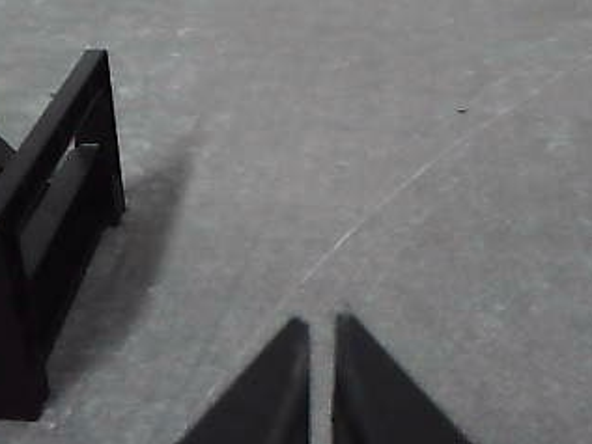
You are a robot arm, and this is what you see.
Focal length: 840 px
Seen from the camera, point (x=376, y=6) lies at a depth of 23 inches.
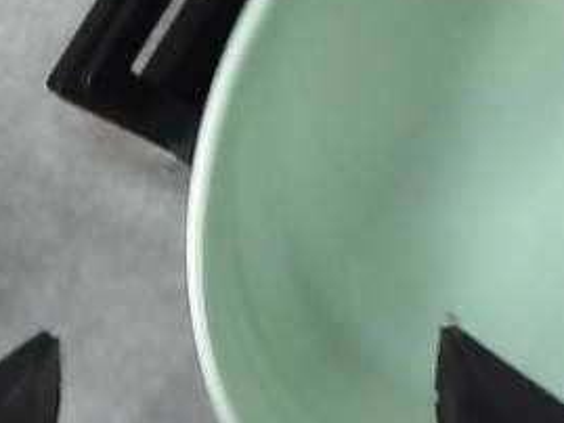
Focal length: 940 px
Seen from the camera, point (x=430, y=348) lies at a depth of 10 inches.
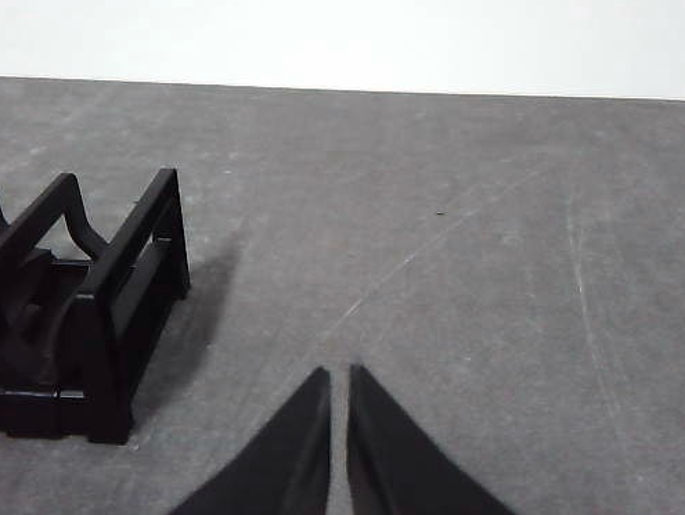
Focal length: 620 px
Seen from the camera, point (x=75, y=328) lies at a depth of 10 inches.
